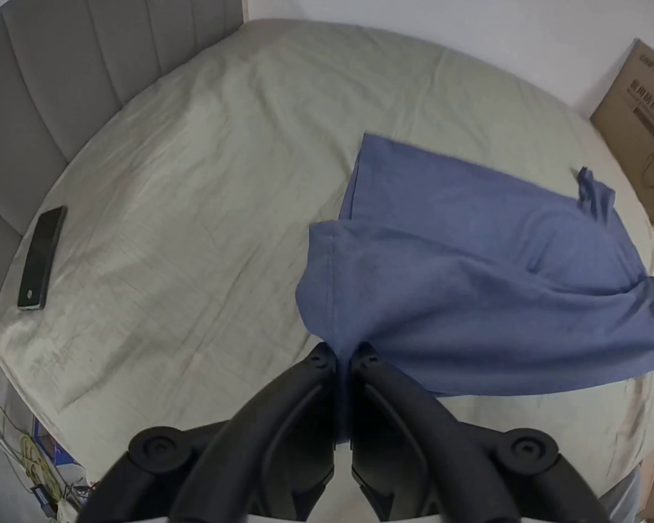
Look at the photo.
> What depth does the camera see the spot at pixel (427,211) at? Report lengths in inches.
approx. 10.8in
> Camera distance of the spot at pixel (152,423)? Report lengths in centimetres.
approx. 16.8cm
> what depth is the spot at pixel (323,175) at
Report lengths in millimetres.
approx. 291mm
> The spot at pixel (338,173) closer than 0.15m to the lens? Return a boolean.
false
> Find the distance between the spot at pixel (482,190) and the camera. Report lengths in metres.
approx. 0.294m
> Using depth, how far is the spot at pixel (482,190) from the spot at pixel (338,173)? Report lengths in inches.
approx. 7.7in
